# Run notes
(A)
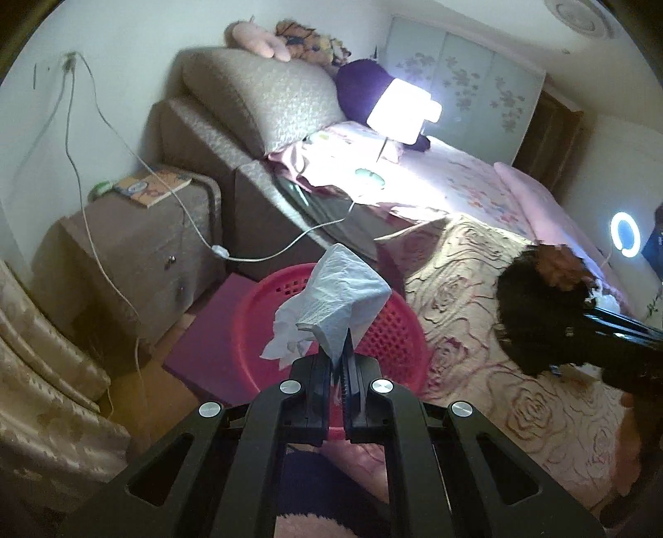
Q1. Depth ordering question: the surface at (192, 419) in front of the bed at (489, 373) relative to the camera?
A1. Yep.

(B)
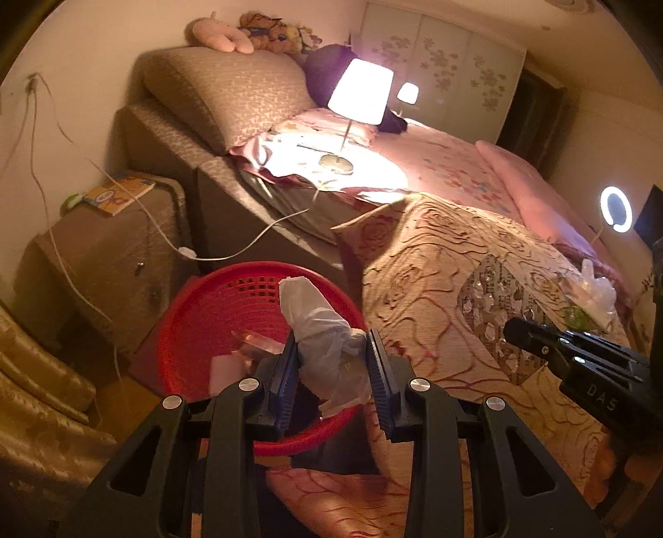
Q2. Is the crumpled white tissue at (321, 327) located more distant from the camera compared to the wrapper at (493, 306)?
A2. Nope.

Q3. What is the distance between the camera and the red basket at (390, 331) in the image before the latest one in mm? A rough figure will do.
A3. 323 mm.

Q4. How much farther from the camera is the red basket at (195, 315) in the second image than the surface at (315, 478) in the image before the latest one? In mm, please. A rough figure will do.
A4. 52 mm.

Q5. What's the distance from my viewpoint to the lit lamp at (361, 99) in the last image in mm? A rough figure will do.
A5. 584 mm.

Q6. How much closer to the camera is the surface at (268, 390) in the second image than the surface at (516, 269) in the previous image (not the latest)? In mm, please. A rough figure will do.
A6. 33 mm.

